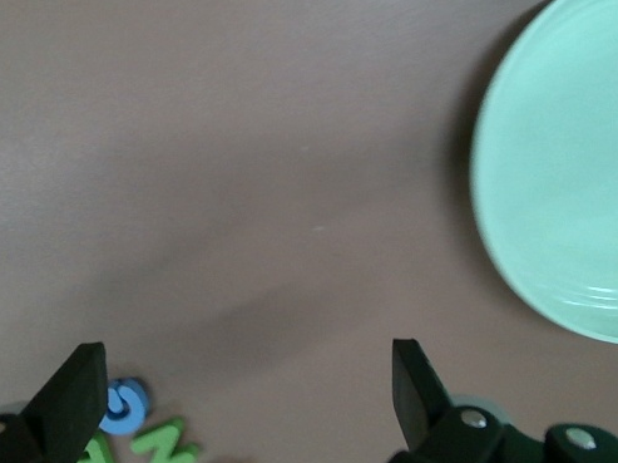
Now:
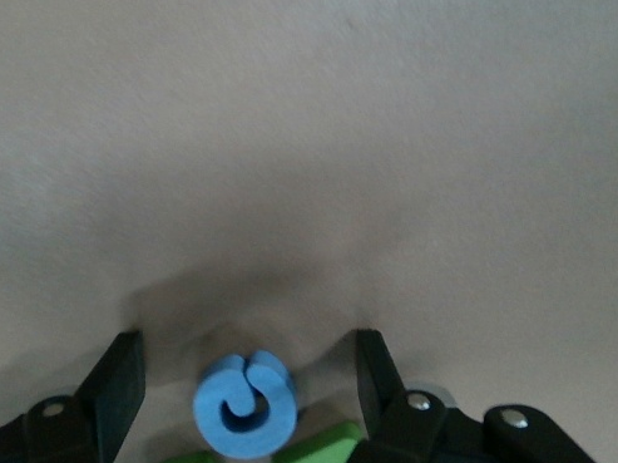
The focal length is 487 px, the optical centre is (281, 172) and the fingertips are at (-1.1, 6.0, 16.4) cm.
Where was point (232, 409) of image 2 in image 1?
[110, 408]
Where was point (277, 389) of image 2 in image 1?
[133, 399]
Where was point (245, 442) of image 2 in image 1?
[118, 425]
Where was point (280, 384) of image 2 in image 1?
[135, 396]
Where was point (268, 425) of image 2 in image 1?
[130, 417]
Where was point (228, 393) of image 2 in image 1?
[108, 400]
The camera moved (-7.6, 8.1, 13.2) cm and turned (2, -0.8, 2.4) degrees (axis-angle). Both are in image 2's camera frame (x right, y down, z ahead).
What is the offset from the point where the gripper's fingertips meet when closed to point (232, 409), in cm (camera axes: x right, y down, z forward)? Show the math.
Match in image 1: (110, 408)
Lens distortion: small
Without the rotation = (110, 408) rotated by (-2, 0.8, -2.4) degrees = (125, 435)
Shift in x = 125 − 232 = -107 px
Pixels from centre = 125 − 281 = -156 px
Depth = (focal length × move right − pixels from centre × move ahead) / shift = (487 × (-7.6) − (-156) × 13.2) / (-107) = (-3701.2 − (-2059.2)) / (-107) = -1642 / (-107) = 15.3 cm
Right of the camera = (x − centre x) × depth / focal length = (232 − 281) × 15.3 / 487 = -1.5 cm
Down from the camera = (y − centre y) × depth / focal length = (409 − 172) × 15.3 / 487 = 7.4 cm
From the fingertips = (right, down, depth) − fingertips = (-1.5, 7.4, 15.3) − (-1.1, 6.0, 16.4) = (-0.4, 1.4, -1.1) cm
Between the fingers? maybe
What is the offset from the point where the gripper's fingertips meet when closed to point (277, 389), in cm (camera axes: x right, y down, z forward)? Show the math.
Match in image 1: (133, 399)
Lens distortion: small
Without the rotation = (133, 399) rotated by (-2, 0.8, -2.4) degrees = (148, 425)
Shift in x = 148 − 277 = -129 px
Pixels from centre = 148 − 281 = -133 px
Depth = (focal length × move right − pixels from centre × move ahead) / shift = (487 × (-7.6) − (-133) × 13.2) / (-129) = (-3701.2 − (-1755.6)) / (-129) = -1945.6 / (-129) = 15.1 cm
Right of the camera = (x − centre x) × depth / focal length = (277 − 281) × 15.1 / 487 = -0.1 cm
Down from the camera = (y − centre y) × depth / focal length = (389 − 172) × 15.1 / 487 = 6.7 cm
From the fingertips = (right, down, depth) − fingertips = (-0.1, 6.7, 15.1) − (-1.1, 6.0, 16.4) = (1.0, 0.7, -1.3) cm
Between the fingers? yes
